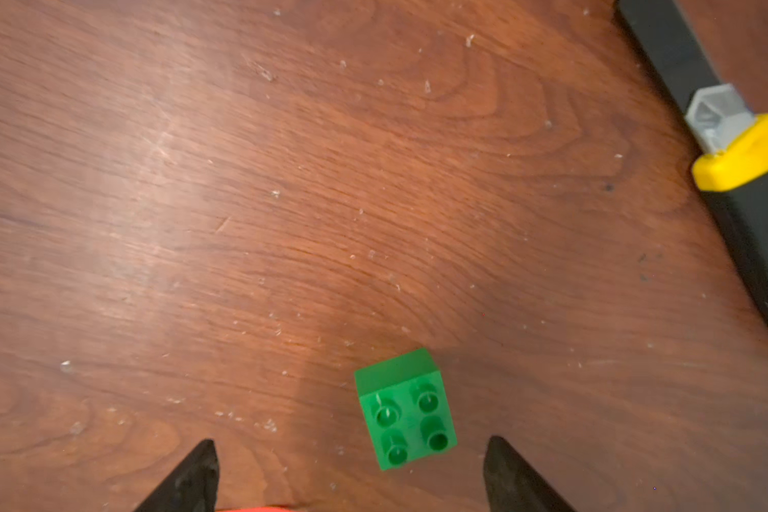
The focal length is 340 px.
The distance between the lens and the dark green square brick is 4.9 inches.
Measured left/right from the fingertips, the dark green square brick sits 0.6 inches to the right.
